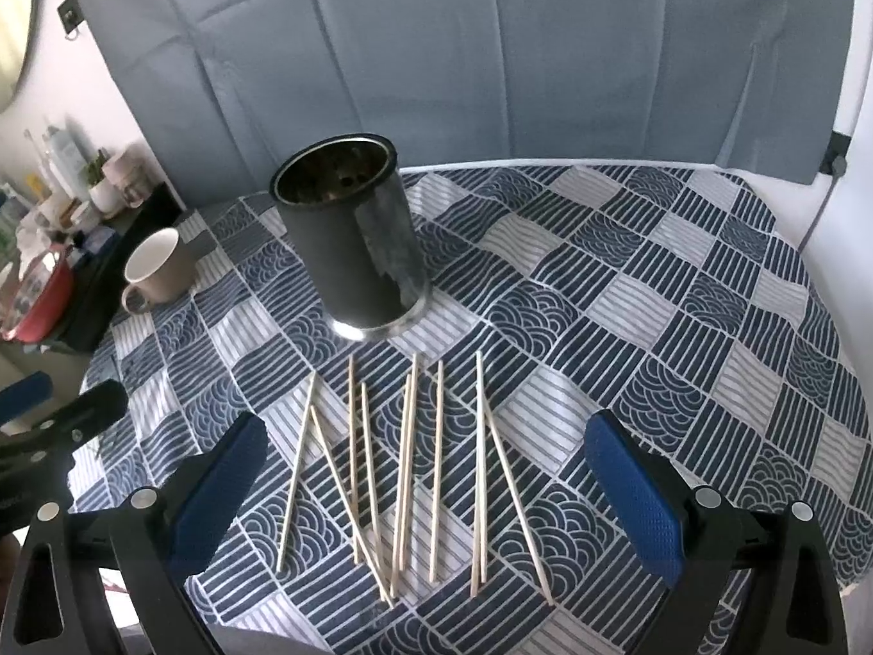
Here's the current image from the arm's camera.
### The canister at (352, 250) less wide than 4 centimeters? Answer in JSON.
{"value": false}

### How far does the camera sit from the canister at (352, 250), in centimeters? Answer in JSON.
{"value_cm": 30.2}

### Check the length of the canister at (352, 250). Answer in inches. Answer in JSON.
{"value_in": 7.7}

